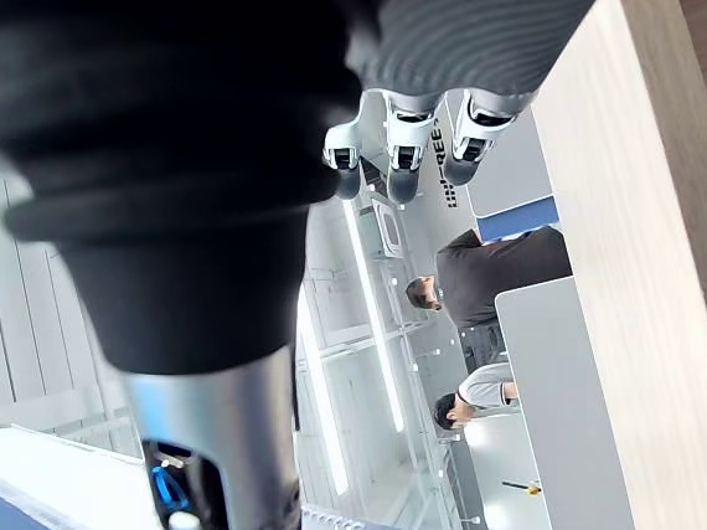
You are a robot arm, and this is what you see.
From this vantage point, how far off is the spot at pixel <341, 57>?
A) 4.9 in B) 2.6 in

B

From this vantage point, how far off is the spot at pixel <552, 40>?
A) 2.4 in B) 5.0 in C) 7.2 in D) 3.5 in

D

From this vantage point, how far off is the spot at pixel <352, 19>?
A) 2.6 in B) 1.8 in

A

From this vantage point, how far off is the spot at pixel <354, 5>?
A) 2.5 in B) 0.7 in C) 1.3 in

A

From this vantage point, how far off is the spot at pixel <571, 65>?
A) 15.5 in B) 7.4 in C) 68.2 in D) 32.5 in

B

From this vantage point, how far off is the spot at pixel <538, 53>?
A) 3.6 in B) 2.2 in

A

